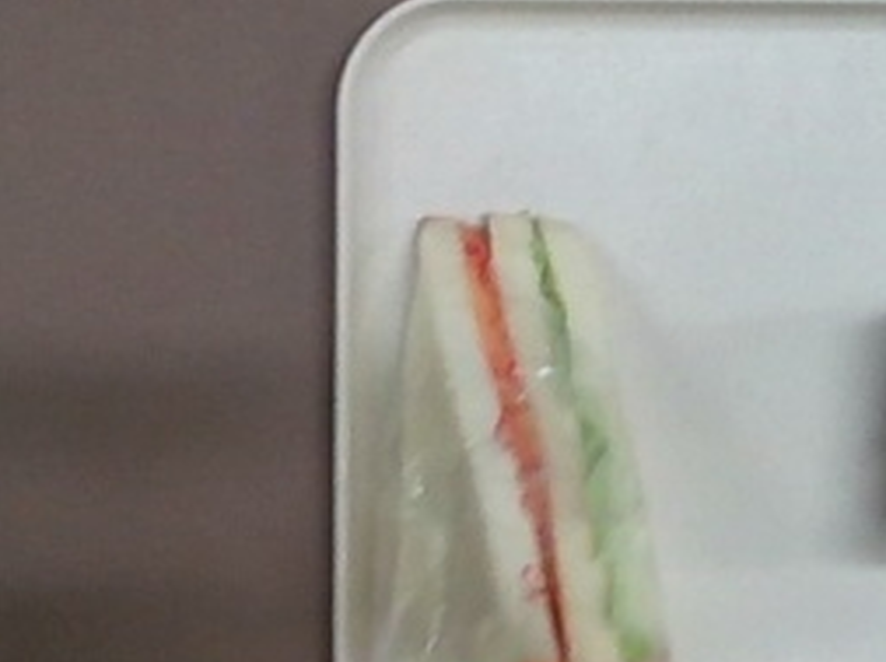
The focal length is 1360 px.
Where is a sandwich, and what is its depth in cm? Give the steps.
Pixel: (523, 551)
Edges: (404, 469), (632, 469)
Size in the image = 632 - 404 = 228 px
True size ≈ 6.9 cm
Distance = focal length · true size / size in the image = 1360 · 6.9 / 228 = 41.2 cm
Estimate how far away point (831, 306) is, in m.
0.406
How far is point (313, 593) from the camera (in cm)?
42.6
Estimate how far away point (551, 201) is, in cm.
40.5
